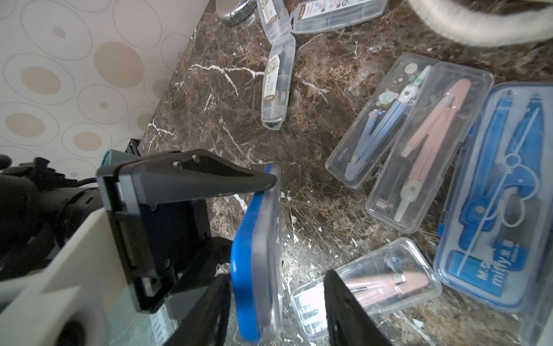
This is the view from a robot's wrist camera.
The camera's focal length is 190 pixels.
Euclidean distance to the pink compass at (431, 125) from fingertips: 0.184 metres.
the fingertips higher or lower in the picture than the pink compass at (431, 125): Lower.
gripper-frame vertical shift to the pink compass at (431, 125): Up: 0.045 metres.
